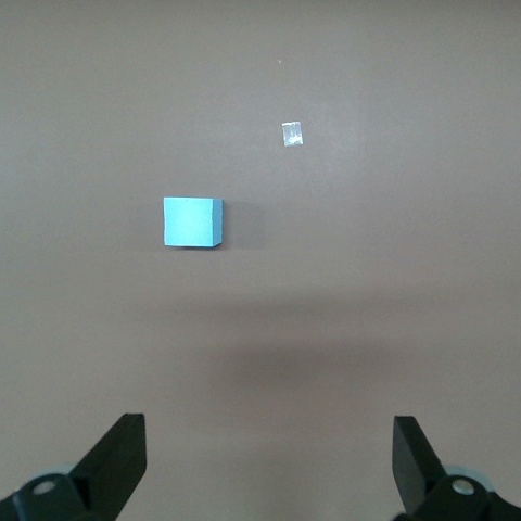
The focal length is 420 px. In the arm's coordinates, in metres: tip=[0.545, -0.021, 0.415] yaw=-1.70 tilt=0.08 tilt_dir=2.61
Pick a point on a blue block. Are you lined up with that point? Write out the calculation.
Blue block: pixel (191, 217)
Going straight down, the gripper lands at: (300, 259)
Offset right in the image: about -0.134 m
Offset up in the image: about 0.063 m
Image right, in the arm's axes = (cos(yaw), sin(yaw)) = (cos(-1.70), sin(-1.70)) = (-0.129, -0.992)
Image up, in the arm's axes = (-sin(yaw), cos(yaw)) = (0.992, -0.129)
Move = offset right * image right + offset up * image up = -0.134 * (-0.129, -0.992) + 0.063 * (0.992, -0.129) = (0.080, 0.125) m
Goal = tip + move = (0.545, -0.021) + (0.080, 0.125) = (0.625, 0.104) m
Length of the move = sqrt(0.080^2 + 0.125^2) = 0.148 m
Lined up (within 0.02 m)? 0.148 >= 0.02, so no
